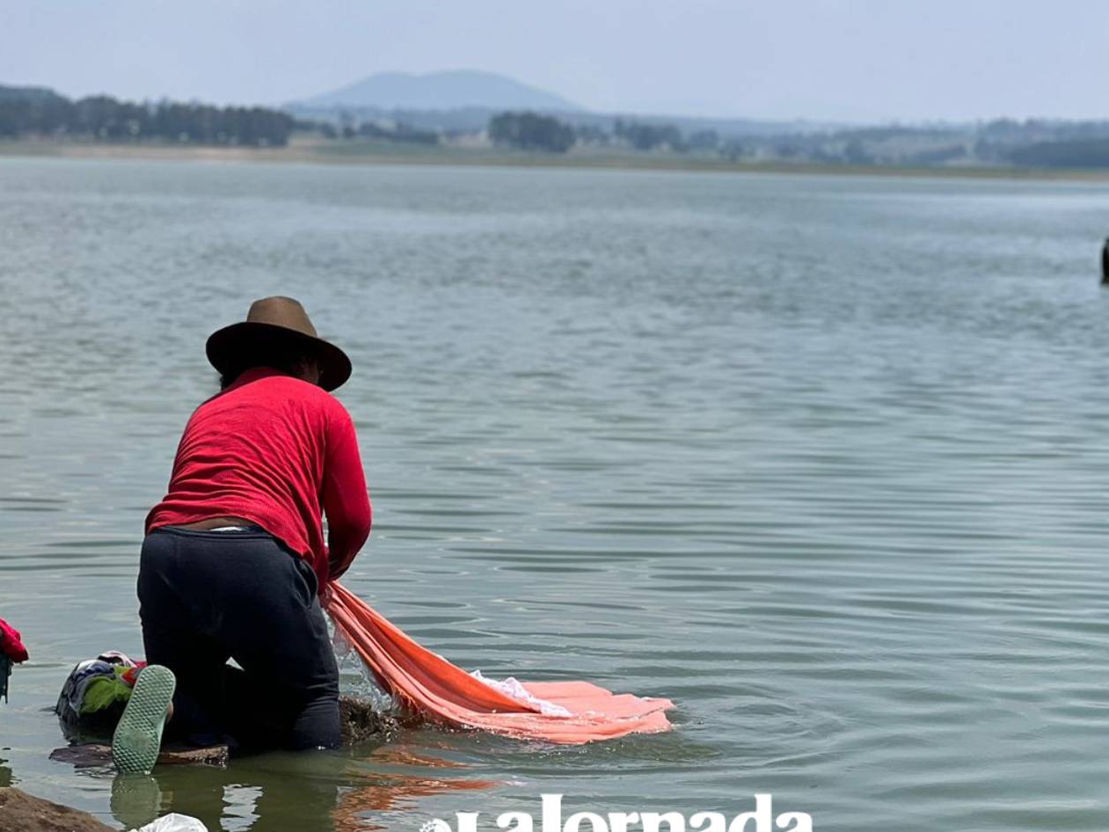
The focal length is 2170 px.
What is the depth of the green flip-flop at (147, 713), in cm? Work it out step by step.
Edges: (156, 665), (129, 773)
Actual span ≈ 38.4 cm
Span in the image = √((156 - 129)² + (773 - 665)²) = 111 px
Distance from the camera = focal length · actual span / span in the image = 2170 · 38.4 / 111 = 750.7 cm
